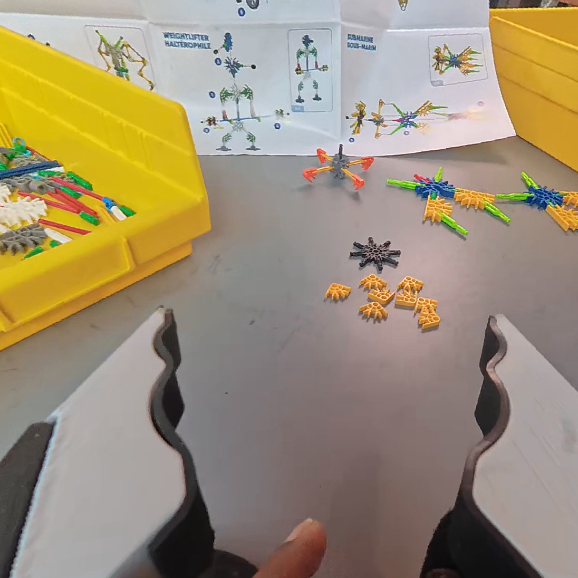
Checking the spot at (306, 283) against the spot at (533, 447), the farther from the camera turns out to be the spot at (306, 283).
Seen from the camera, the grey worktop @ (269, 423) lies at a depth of 22.5 centimeters.
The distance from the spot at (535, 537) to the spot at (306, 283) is 26.4 centimeters.
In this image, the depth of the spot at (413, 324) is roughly 28.2 centimeters.
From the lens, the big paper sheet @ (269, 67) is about 49.3 centimeters away.
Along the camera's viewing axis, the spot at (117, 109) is 33.4 centimeters out.
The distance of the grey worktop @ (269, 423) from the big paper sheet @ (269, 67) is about 40.3 centimeters.
